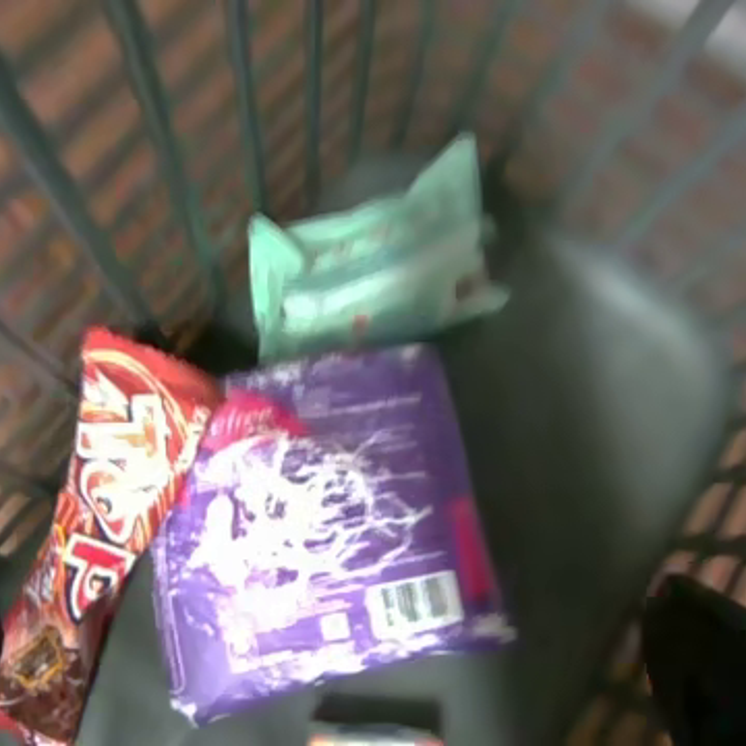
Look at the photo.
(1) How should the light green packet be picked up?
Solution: Grip it gently around the middle so the soft wrapper doesn't tear or its contents get crushed.
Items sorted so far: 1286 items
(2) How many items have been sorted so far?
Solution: 1286 items
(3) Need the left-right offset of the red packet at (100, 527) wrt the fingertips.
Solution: 0.083 m to the left
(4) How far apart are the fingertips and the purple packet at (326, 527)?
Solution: 0.155 m
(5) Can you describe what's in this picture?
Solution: Several wrapped packets, including a purple one, a red and brown one and a light green one, lie in a dark basket with slatted sides.
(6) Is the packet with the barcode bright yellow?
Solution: No, it's purple.
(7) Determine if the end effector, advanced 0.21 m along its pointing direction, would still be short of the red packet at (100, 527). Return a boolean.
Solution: false
